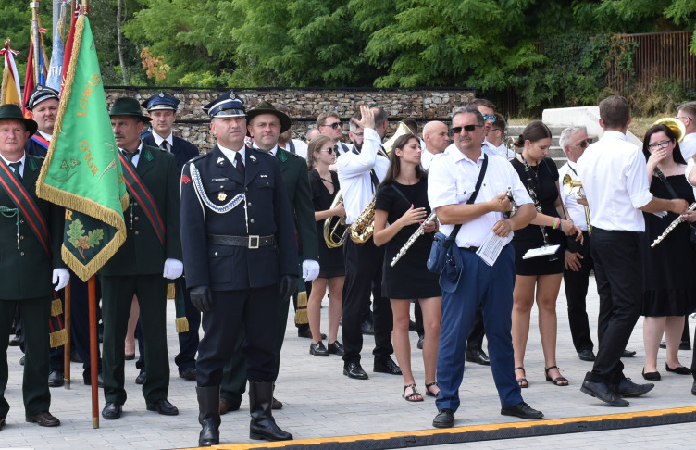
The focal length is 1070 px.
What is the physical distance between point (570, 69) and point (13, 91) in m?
21.1

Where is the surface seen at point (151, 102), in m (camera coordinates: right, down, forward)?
(-1.70, -1.06, 9.15)

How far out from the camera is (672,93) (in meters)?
26.4

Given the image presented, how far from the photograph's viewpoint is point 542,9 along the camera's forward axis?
30466 mm

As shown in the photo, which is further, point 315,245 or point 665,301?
point 665,301

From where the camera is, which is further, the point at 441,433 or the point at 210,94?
the point at 210,94

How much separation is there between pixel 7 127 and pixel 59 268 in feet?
3.25

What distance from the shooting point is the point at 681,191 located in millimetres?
8576

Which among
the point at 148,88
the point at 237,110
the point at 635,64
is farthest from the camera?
the point at 635,64

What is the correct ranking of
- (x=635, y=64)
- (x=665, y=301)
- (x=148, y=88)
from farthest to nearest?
(x=635, y=64), (x=148, y=88), (x=665, y=301)

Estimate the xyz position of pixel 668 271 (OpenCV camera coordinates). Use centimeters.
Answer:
(250, 36, 842)

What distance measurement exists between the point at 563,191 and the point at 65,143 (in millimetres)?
4409

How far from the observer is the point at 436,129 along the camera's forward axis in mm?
7642

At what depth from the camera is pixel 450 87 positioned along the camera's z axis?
21876mm

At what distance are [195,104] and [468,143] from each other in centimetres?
1345

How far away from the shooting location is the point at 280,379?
8.64 meters

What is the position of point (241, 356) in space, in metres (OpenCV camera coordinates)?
(-0.77, 0.94, 7.64)

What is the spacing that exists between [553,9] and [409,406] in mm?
24125

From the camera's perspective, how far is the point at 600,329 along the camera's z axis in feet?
26.4

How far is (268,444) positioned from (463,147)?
2.24m

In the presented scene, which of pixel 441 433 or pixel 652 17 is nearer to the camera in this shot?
pixel 441 433

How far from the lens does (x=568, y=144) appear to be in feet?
30.6

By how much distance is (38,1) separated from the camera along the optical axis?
10.7 m
